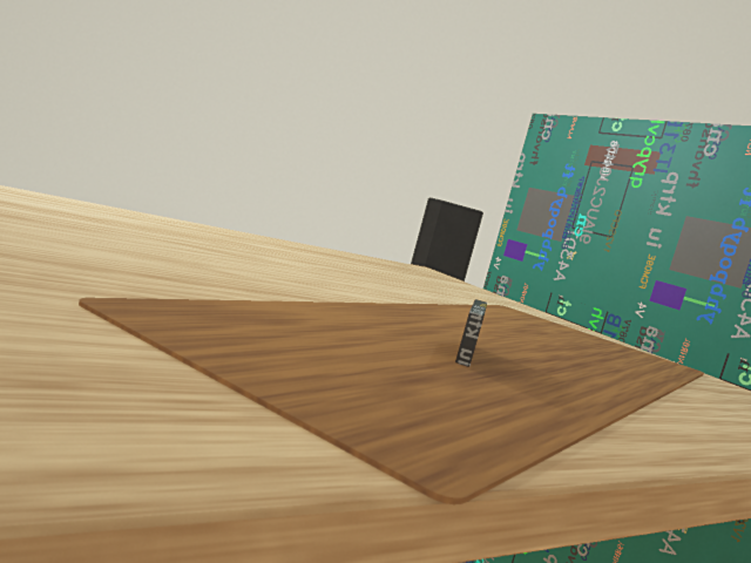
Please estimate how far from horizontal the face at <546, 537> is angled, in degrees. 90
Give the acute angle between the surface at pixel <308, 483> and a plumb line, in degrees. 90
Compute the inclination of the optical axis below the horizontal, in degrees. 7
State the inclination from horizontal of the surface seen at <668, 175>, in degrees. 90
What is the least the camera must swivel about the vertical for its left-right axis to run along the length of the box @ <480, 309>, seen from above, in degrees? 79
